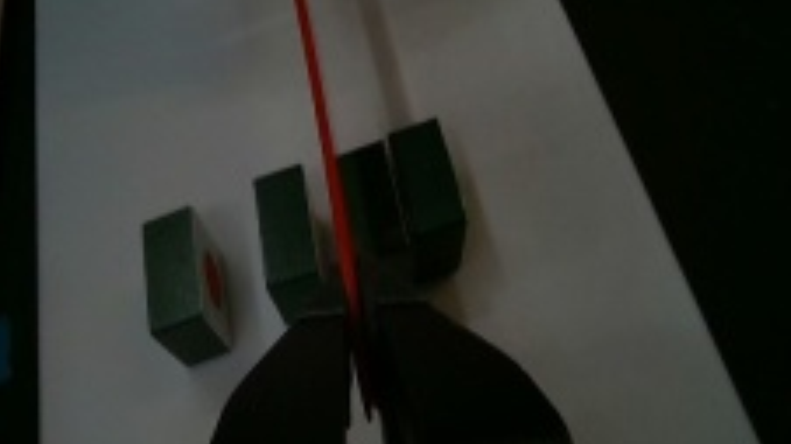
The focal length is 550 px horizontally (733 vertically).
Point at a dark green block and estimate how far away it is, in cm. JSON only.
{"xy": [190, 312], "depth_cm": 20.4}
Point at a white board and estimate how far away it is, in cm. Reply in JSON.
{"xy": [169, 68], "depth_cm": 26.9}
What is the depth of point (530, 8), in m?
0.259
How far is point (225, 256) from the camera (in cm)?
24.0
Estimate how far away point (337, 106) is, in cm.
25.4
